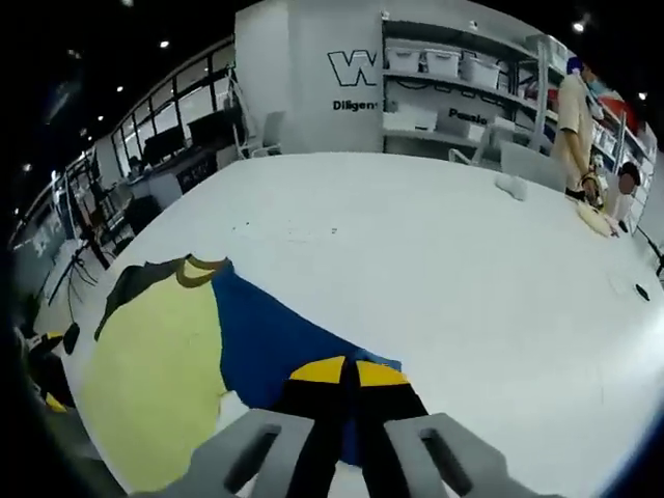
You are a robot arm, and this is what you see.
Input: how far away is the spot at pixel (474, 381) from the camera in this shot
(in centimeters)
Output: approximately 18.5 cm
Input: how far away is the spot at pixel (252, 185) from the camera in this shot
(in centimeters)
Output: approximately 64.5 cm
Input: how far away is the spot at pixel (444, 375) from the camera in this shot
(in centimeters)
Output: approximately 19.9 cm
Input: how far away is the spot at pixel (217, 320) from the camera in this shot
(in centimeters)
Output: approximately 26.3 cm
Input: how far away is the spot at pixel (299, 125) from the camera in this shot
(in centimeters)
Output: approximately 220.7 cm
